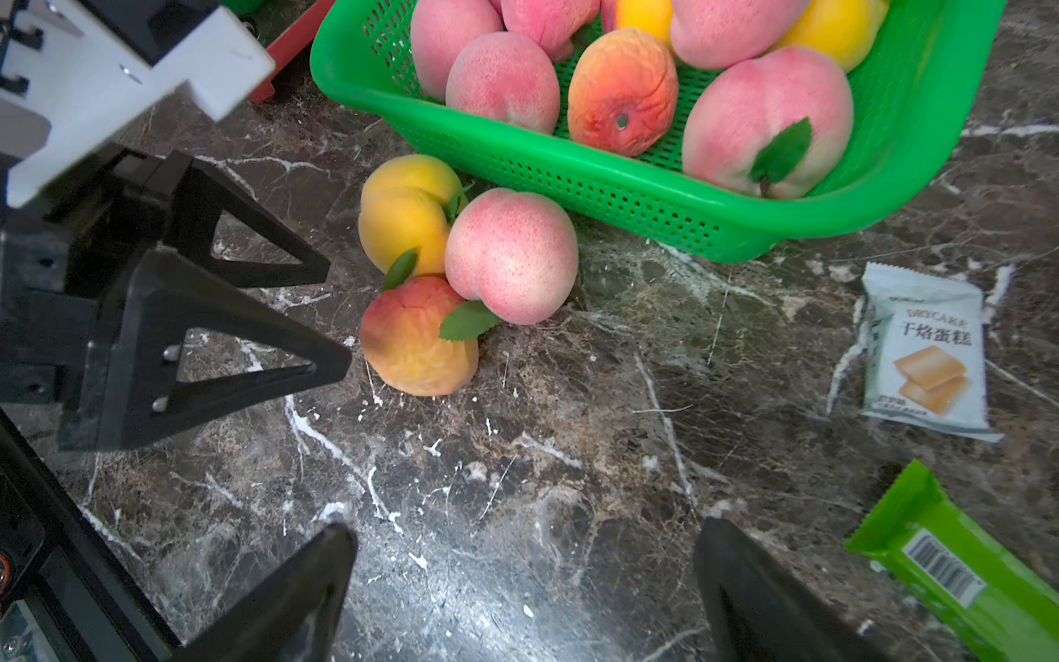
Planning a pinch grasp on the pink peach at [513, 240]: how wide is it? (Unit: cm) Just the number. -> 7.7
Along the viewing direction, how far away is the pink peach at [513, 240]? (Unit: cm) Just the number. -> 20.0
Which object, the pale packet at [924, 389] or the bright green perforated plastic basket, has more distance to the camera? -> pale packet
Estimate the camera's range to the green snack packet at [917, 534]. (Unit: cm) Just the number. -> 16.9
